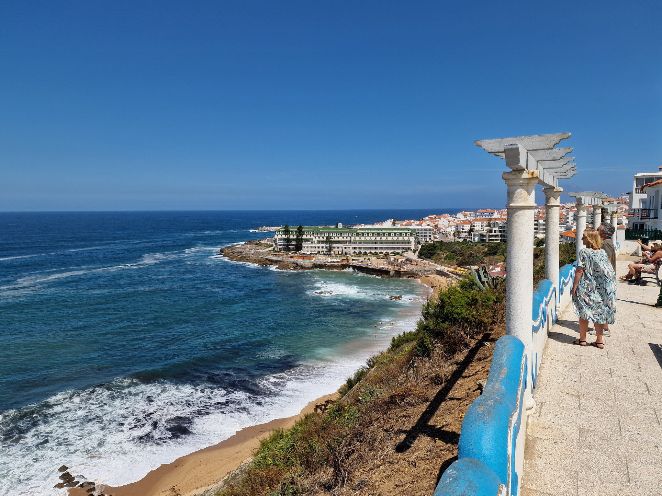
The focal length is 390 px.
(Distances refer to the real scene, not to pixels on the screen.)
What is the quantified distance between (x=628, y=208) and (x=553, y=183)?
2009 inches

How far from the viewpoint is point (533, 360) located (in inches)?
168

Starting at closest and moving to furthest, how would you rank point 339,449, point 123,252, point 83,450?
point 339,449 < point 83,450 < point 123,252

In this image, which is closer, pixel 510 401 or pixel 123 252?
pixel 510 401

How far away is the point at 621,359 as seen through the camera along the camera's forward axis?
5100mm

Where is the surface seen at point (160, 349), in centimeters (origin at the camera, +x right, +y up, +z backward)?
(-936, -559, -2143)

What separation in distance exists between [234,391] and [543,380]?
1337 cm

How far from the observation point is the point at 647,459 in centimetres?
316

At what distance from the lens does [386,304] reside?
3218 centimetres

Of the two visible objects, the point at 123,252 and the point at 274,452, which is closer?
the point at 274,452

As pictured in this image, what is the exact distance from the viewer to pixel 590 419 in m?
3.75

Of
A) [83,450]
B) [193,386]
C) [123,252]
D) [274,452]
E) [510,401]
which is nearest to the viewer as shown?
[510,401]

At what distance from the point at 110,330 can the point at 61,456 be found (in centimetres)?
1461

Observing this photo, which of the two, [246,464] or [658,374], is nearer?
[658,374]

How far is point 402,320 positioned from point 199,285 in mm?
23284

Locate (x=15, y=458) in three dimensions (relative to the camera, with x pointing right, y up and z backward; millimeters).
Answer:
(-9476, -6351, -11748)

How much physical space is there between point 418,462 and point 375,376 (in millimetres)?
5602

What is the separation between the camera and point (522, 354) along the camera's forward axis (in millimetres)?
3388

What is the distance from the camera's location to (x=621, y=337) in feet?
19.5

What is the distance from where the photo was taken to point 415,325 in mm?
24737

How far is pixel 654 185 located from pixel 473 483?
29677 millimetres

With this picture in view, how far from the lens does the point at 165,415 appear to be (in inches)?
546

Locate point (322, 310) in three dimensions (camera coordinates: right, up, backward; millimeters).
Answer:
(-690, -4852, -30225)
